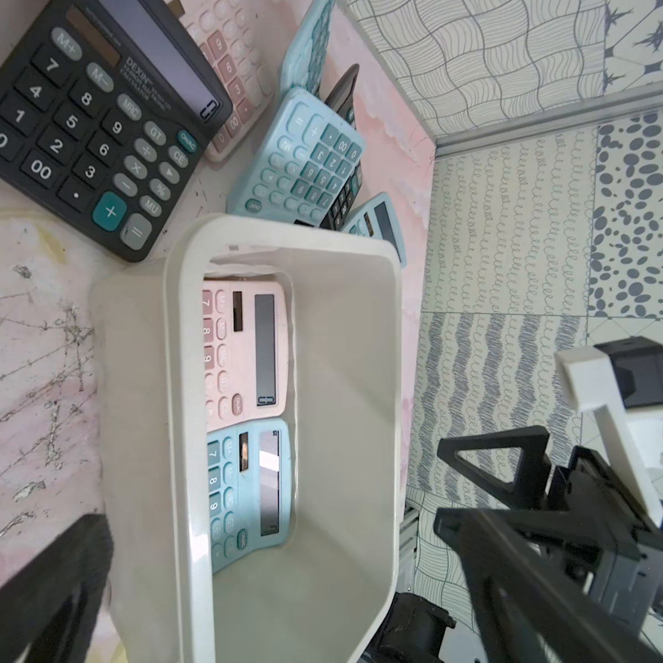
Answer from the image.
Question: Express, in the camera's frame, the shift needed to bring the light blue calculator at (250, 450) to the location of the black calculator at (99, 114): left/right, up/down, forward/back. Measure in mm.
Answer: 87 mm left, 235 mm up and 104 mm back

Question: Looking at this image, is the black calculator at (99, 114) placed to the right or the left of the light-blue calculator at (309, 155)?
Answer: left

Question: On screen, must the light blue calculator at (250, 450) move down or up to reach the light-blue calculator at (309, 155)?
Answer: up

